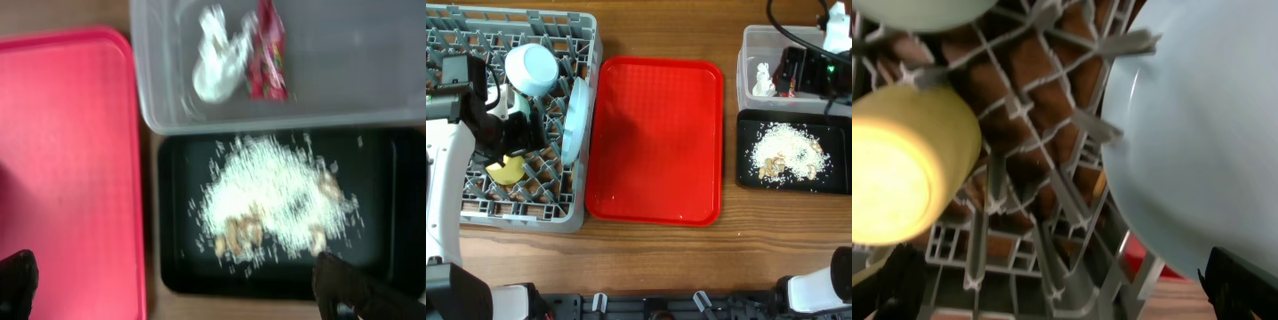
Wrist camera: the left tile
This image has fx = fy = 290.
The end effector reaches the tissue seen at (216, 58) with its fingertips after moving 43 millimetres right, 42 millimetres up and 247 millimetres forward.
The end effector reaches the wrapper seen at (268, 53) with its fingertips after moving 100 millimetres right, 46 millimetres up and 260 millimetres forward.
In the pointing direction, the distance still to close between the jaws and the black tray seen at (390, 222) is 188 millimetres.
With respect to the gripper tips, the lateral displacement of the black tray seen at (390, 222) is 237 millimetres right.
